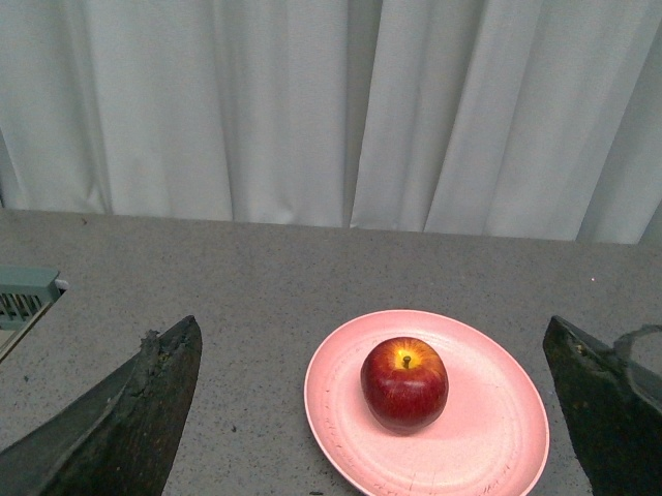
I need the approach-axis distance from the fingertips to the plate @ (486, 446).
156 millimetres from the fingertips.
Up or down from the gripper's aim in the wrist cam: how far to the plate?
Offset is 272 millimetres down.
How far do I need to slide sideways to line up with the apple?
53 millimetres to the right, approximately.
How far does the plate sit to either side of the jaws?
Should be 133 millimetres to the right.
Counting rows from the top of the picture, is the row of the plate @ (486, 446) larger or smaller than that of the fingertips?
The row number is larger for the plate @ (486, 446).
